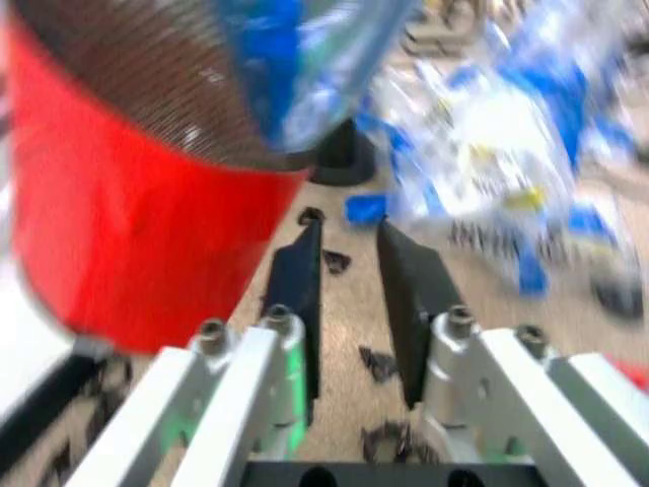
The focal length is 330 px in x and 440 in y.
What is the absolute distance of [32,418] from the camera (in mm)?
414

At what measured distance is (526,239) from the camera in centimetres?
55.5

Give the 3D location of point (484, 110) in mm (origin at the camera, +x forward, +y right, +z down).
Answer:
(495, 240, -154)

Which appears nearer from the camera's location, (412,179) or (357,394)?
(357,394)

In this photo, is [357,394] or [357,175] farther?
[357,175]

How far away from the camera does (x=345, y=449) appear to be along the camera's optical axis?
1.307 ft

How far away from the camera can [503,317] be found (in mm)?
518

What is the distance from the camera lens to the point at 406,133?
69.3cm

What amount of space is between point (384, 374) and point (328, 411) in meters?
0.09

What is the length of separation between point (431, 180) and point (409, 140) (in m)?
0.09

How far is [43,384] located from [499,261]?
2.292ft

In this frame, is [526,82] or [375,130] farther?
[375,130]

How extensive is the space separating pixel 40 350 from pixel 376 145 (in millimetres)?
753

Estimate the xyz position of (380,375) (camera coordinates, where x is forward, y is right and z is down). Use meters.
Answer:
(0.461, 0.079, 0.135)

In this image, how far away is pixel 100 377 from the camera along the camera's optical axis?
1.548ft

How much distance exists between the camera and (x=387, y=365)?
47.1 cm

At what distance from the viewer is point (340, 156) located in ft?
2.74

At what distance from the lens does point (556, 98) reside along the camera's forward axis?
46.8 centimetres

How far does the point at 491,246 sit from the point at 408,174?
183mm

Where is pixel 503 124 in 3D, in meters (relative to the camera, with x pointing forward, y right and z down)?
(0.486, 0.264, -0.135)

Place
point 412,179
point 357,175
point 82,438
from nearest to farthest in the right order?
1. point 82,438
2. point 412,179
3. point 357,175

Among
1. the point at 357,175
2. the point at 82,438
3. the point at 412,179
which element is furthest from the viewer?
the point at 357,175

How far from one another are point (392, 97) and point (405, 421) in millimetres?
520
